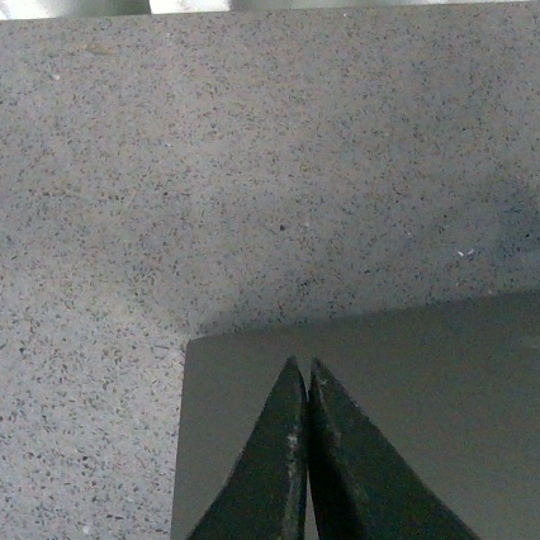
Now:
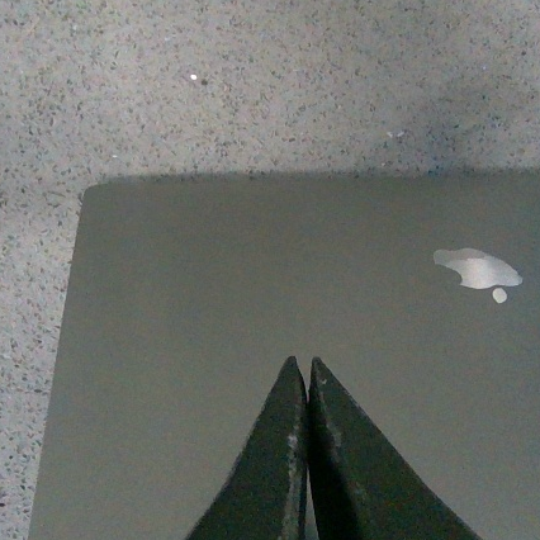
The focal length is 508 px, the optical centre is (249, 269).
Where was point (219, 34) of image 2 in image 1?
[291, 181]
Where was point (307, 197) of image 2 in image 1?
[386, 327]
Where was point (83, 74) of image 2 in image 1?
[175, 235]
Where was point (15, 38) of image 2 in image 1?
[118, 212]
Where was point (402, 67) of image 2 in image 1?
[466, 186]
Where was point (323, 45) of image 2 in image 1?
[387, 175]
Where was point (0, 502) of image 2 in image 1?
out of view
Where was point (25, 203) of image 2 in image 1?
[137, 358]
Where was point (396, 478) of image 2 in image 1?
on the gripper
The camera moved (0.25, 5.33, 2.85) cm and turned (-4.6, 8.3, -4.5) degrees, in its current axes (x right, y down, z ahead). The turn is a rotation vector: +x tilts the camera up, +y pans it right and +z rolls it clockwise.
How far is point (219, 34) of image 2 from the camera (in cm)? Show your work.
Match in image 1: (291, 181)
Lens distortion: small
With the camera's turn undone = (291, 181) rotated by (4.6, -8.3, 4.5) degrees = (226, 139)
Disparity in y = 139 - 34 = 105 px
Pixels from centre = 139 - 269 = -130 px
Depth = (focal length * move down - pixels from centre * move ahead) / disparity = (508 * 5.33 - (-130) * 2.85) / 105 = (2707.64 - (-370.5)) / 105 = 3078.14 / 105 = 29.3 cm
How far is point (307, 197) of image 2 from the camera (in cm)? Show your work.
Match in image 1: (386, 327)
Lens distortion: small
With the camera's turn undone = (386, 327) rotated by (4.6, -8.3, 4.5) degrees = (306, 292)
Disparity in y = 292 - 197 = 95 px
Pixels from centre = 292 - 269 = 23 px
Depth = (focal length * move down - pixels from centre * move ahead) / disparity = (508 * 5.33 - 23 * 2.85) / 95 = (2707.64 - 65.55) / 95 = 2642.09 / 95 = 27.8 cm
